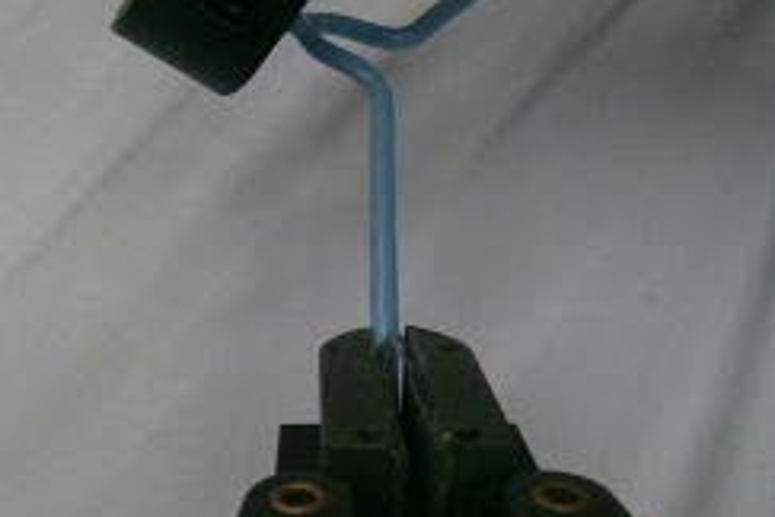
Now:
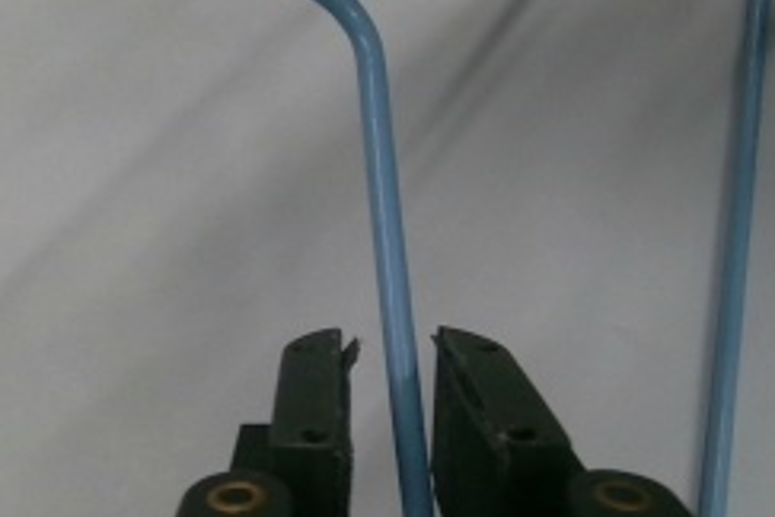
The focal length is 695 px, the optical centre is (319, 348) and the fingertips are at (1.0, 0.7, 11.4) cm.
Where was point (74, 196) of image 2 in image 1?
[157, 220]
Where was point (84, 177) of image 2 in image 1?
[164, 203]
